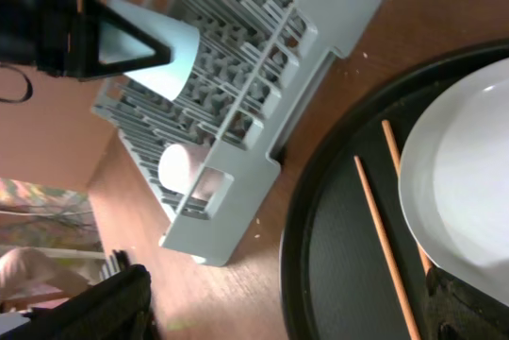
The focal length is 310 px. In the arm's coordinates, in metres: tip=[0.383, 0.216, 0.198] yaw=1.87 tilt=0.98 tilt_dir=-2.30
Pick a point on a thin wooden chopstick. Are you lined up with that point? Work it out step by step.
Thin wooden chopstick: at (402, 294)
Spot straight below the gripper: (439, 286)
Offset right in the image ~ -0.030 m
Offset up in the image ~ -0.006 m
Image right, in the arm's axes = (cos(yaw), sin(yaw)) = (cos(1.87), sin(1.87)) = (-0.295, 0.956)
Image up, in the arm's axes = (-sin(yaw), cos(yaw)) = (-0.956, -0.295)
Move = offset right * image right + offset up * image up = -0.030 * (-0.295, 0.956) + (-0.006) * (-0.956, -0.295) = (0.015, -0.027) m
Goal = tip + move = (0.383, 0.216) + (0.015, -0.027) = (0.398, 0.189) m
Length of the move = sqrt(0.015**2 + (-0.027)**2) = 0.031 m
Lined up (within 0.02 m)? 0.031 >= 0.02, so no
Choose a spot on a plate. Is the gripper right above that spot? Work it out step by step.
Plate: at (493, 182)
Spot straight below the gripper: (439, 286)
Offset right in the image ~ 0.053 m
Offset up in the image ~ 0.077 m
Image right, in the arm's axes = (cos(yaw), sin(yaw)) = (cos(1.87), sin(1.87)) = (-0.295, 0.956)
Image up, in the arm's axes = (-sin(yaw), cos(yaw)) = (-0.956, -0.295)
Move = offset right * image right + offset up * image up = 0.053 * (-0.295, 0.956) + 0.077 * (-0.956, -0.295) = (-0.089, 0.028) m
Goal = tip + move = (0.383, 0.216) + (-0.089, 0.028) = (0.294, 0.244) m
Length of the move = sqrt((-0.089)**2 + 0.028**2) = 0.093 m
Lined up (within 0.02 m)? 0.093 >= 0.02, so no
